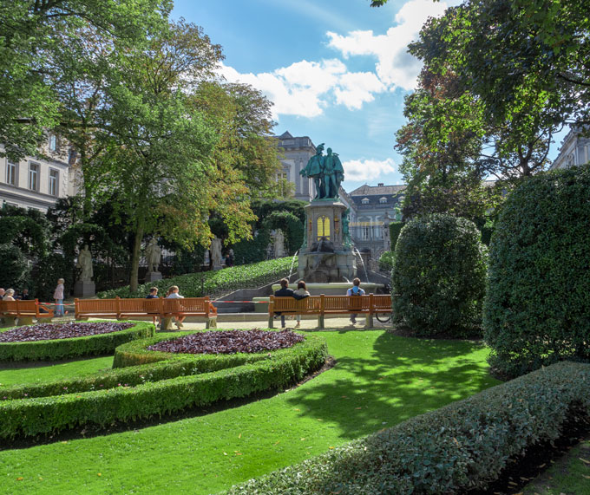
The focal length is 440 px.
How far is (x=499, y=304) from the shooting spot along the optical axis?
665cm

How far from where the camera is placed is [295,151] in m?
57.7

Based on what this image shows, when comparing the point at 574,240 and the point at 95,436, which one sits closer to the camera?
the point at 95,436

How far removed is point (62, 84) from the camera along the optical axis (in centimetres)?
1914

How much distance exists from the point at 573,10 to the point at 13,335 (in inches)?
518

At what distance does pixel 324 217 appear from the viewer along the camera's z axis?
21.3 metres

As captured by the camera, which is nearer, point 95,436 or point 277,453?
point 277,453

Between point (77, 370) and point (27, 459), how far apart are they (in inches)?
169

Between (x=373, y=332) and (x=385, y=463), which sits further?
(x=373, y=332)

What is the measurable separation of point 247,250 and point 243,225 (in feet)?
28.6

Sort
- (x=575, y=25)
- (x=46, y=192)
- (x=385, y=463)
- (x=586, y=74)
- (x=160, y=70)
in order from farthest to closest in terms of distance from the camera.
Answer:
(x=46, y=192), (x=160, y=70), (x=586, y=74), (x=575, y=25), (x=385, y=463)

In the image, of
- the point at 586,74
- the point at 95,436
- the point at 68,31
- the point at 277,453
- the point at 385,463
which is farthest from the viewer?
the point at 68,31

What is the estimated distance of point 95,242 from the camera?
2564 centimetres

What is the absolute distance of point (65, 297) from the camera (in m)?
23.6

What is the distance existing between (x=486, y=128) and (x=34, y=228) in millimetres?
21298

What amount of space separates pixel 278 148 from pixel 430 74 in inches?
938

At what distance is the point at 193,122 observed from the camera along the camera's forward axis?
18938 millimetres

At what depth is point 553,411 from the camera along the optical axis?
427 cm

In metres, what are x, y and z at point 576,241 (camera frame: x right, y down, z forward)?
(3.82, -0.08, 5.95)

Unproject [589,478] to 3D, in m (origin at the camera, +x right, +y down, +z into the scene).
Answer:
(2.46, 1.93, 3.66)

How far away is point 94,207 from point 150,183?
570 cm

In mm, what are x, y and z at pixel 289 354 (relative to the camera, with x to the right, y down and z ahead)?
(-88, 1687, 6871)

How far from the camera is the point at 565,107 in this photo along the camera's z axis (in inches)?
363
